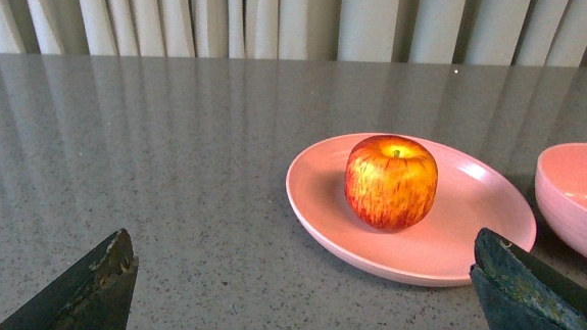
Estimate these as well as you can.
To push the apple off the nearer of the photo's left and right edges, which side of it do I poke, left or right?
Left

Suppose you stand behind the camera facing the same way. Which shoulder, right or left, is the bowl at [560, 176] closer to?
Right

